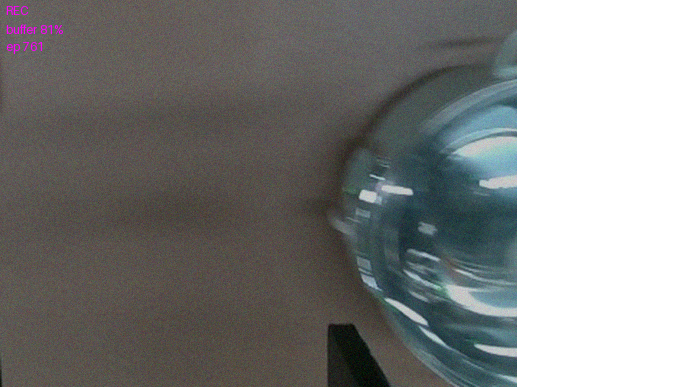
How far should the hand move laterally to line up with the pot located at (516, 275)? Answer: Right: 209 millimeters.
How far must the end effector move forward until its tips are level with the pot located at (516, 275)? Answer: Around 175 millimeters.
